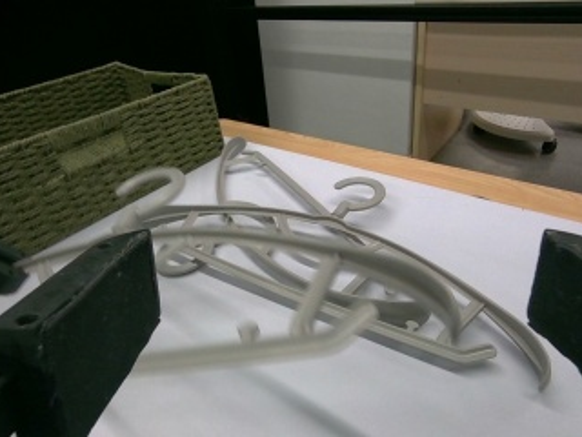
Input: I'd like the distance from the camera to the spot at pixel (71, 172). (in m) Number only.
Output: 0.459
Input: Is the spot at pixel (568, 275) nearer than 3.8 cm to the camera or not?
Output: No.
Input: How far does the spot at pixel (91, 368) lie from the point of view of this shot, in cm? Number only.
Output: 7.2
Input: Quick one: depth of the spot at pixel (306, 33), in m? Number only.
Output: 1.615
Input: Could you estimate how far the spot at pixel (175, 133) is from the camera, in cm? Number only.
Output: 55.2
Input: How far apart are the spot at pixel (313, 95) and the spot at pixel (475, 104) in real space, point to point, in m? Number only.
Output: 0.677
